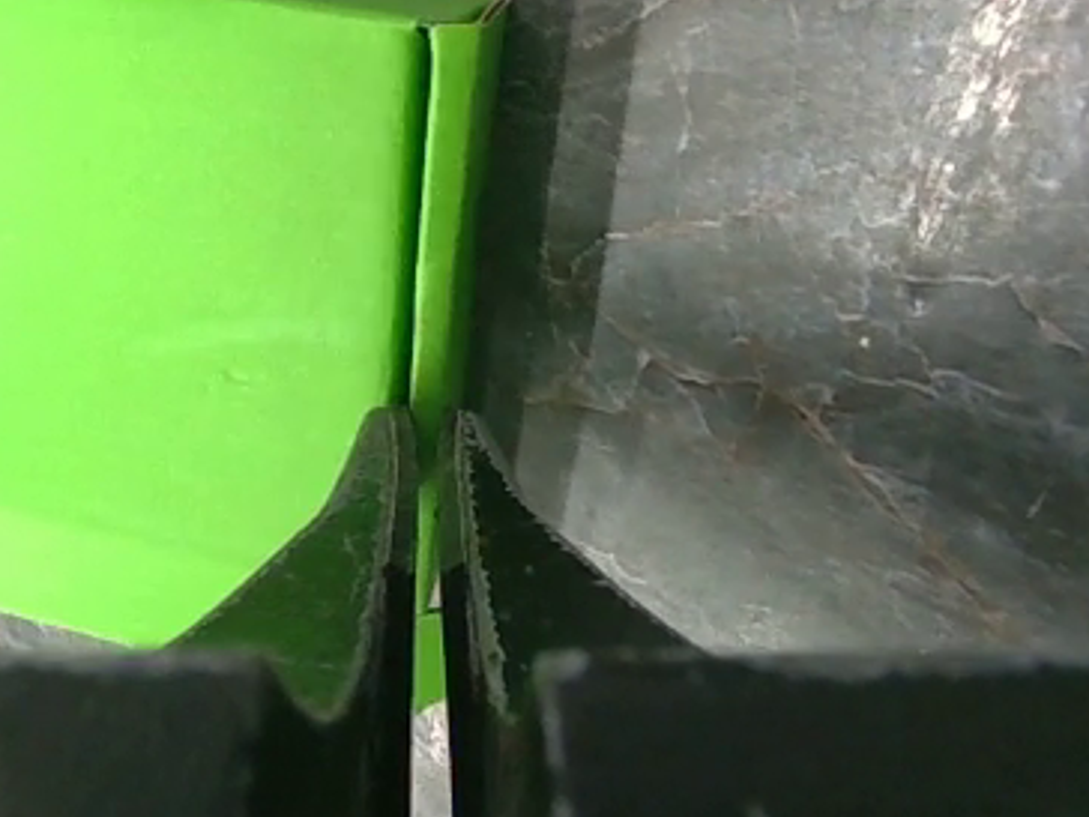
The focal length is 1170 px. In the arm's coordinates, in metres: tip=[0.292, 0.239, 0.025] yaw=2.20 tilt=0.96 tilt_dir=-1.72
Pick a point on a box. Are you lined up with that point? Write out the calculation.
Box: pixel (55, 246)
Going straight down, the gripper lands at: (527, 397)
Offset right in the picture ≈ -0.044 m
Offset up in the picture ≈ 0.022 m
Picture right, in the arm's axes = (cos(yaw), sin(yaw)) = (cos(2.20), sin(2.20)) = (-0.589, 0.808)
Picture up, in the arm's axes = (-sin(yaw), cos(yaw)) = (-0.808, -0.589)
Move = offset right * picture right + offset up * picture up = -0.044 * (-0.589, 0.808) + 0.022 * (-0.808, -0.589) = (0.008, -0.049) m
New position = tip + move = (0.292, 0.239) + (0.008, -0.049) = (0.300, 0.190) m
Length of the move = sqrt(0.008^2 + (-0.049)^2) = 0.050 m
Lined up (within 0.02 m)? 0.050 >= 0.02, so no
